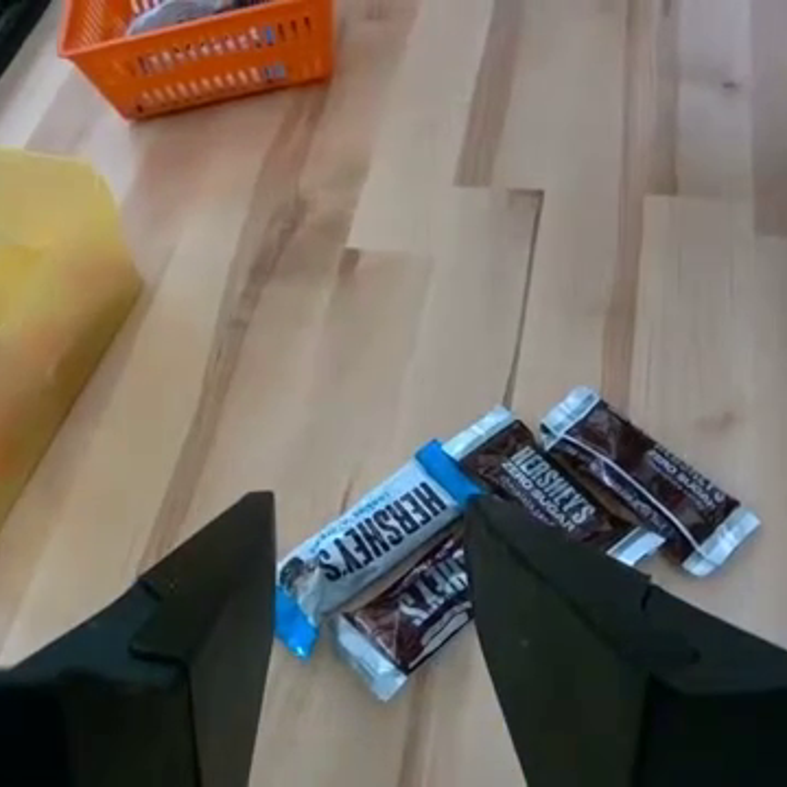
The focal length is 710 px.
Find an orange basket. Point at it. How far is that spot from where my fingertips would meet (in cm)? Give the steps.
Where the fingertips would meet: pixel (373, 524), depth: about 11.0 cm
Orange basket: pixel (204, 44), depth: about 37.0 cm
Ahead = object depth - fingertip depth = 37.0 - 11.0 = 26.0 cm
Right of the fingertips: about -6.4 cm
Down from the fingertips: about -20.6 cm
Distance = sqrt(ahead^2 + right^2 + down^2) = sqrt(26.0^2 + (-6.4)^2 + (-20.6)^2) = 33.8 cm
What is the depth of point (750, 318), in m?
0.279
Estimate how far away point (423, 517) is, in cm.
25.6
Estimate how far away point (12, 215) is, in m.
0.362
